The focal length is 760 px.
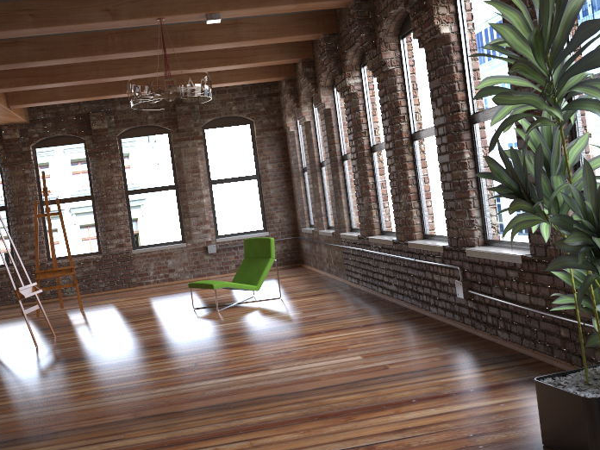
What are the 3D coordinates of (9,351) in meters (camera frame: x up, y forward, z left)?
(-1.37, 8.23, 3.14)

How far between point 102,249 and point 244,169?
2901mm

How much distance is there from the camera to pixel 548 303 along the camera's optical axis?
489 cm

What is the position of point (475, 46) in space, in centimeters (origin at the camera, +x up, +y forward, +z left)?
(137, 589, -135)

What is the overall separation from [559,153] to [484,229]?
8.34ft

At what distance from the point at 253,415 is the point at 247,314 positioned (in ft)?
13.6

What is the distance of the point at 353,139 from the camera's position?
29.9ft

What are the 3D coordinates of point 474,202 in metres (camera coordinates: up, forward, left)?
(0.18, 6.11, -1.39)

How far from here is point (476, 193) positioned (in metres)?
6.11

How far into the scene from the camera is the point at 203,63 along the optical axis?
10.2 meters

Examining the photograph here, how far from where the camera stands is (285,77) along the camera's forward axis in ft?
38.9

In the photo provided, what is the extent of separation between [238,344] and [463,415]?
3187 millimetres

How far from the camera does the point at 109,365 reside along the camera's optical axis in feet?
22.1

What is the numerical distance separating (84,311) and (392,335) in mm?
6006

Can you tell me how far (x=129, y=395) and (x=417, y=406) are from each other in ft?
7.30

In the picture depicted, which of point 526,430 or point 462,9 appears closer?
point 526,430

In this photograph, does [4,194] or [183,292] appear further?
[4,194]

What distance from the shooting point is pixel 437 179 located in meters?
7.02

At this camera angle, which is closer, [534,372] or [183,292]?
[534,372]

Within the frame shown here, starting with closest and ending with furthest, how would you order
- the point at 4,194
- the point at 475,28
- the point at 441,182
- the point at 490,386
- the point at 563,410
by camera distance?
the point at 563,410, the point at 490,386, the point at 475,28, the point at 441,182, the point at 4,194

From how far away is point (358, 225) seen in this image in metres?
10.1

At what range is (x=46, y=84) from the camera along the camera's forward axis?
32.3 feet

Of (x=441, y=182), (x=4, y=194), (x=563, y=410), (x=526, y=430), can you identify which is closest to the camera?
(x=563, y=410)
